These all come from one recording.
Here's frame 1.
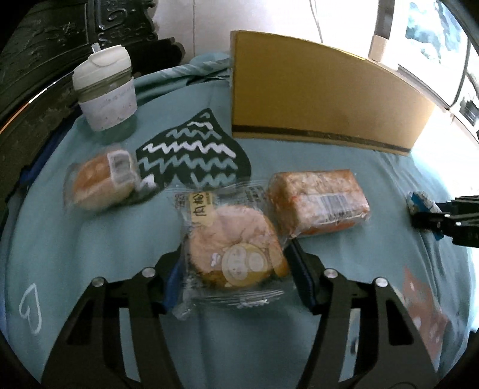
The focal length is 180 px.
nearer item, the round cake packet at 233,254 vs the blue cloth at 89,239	The round cake packet.
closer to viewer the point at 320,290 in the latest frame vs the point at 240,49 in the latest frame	The point at 320,290 in the latest frame.
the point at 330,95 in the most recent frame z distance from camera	156 mm.
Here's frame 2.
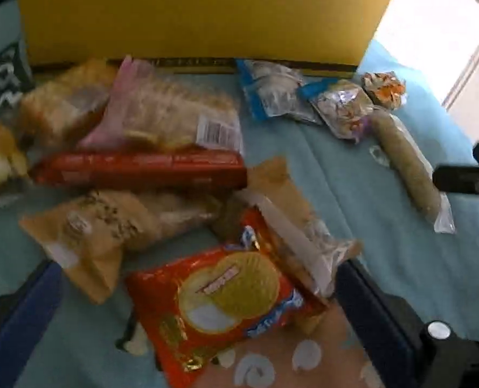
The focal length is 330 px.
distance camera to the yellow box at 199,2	215 mm.
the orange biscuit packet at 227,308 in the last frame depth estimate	140 mm.
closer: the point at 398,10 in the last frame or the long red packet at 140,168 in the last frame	The long red packet at 140,168 in the last frame.
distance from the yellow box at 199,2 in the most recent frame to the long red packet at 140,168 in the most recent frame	141 mm.
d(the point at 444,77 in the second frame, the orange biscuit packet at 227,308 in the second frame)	1111 mm.
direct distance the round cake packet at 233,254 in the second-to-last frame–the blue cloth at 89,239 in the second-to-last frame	124 mm.
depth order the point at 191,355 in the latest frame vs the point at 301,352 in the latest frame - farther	The point at 301,352 in the latest frame.
